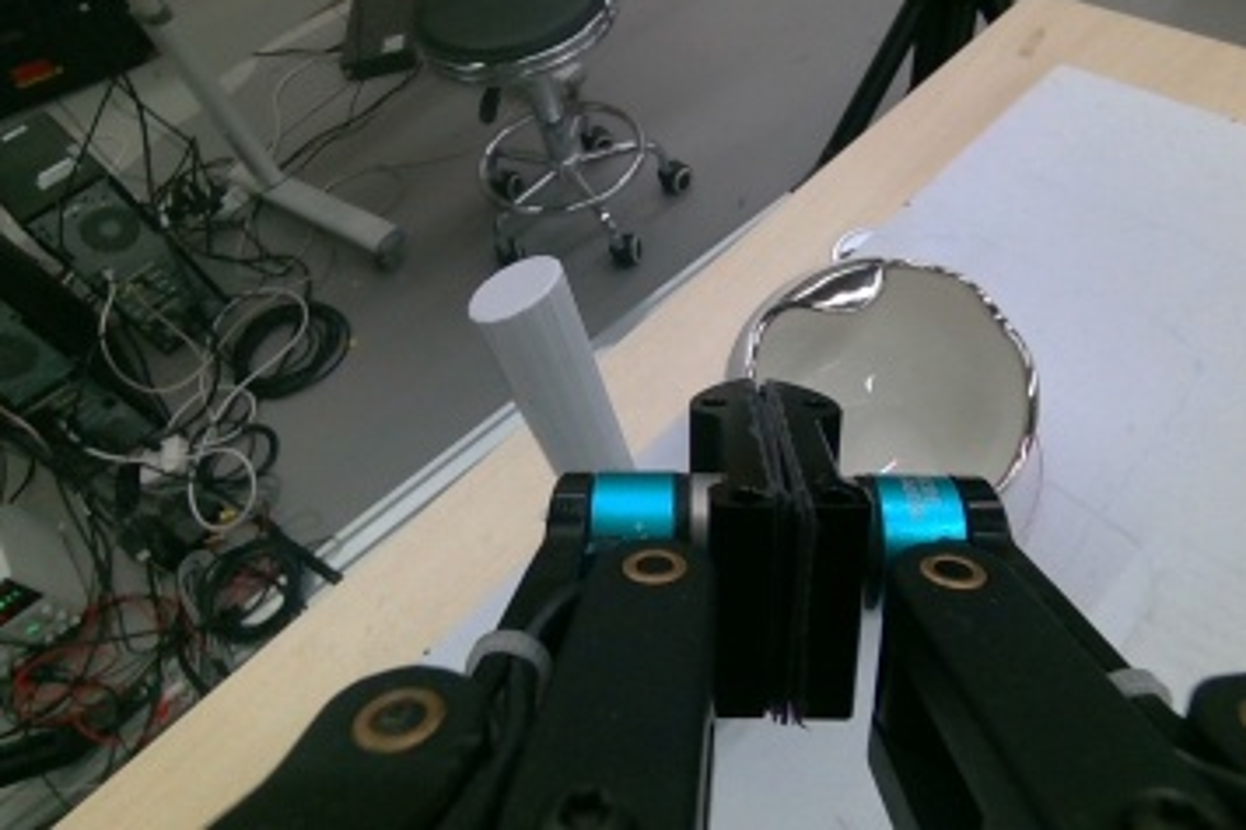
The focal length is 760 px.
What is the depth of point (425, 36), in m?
1.115
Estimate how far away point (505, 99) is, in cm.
177.8
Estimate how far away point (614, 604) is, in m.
0.068
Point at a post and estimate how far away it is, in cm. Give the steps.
Position in the image: (547, 365)
Edges: (511, 388), (593, 357)
Span in the image = sqrt((593 - 511)^2 + (388 - 357)^2) = 88 px
True span: about 1.9 cm
Depth = focal length * true span / span in the image = 760 * 1.9 / 88 = 16.4 cm
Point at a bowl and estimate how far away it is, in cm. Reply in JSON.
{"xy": [897, 365], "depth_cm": 37.4}
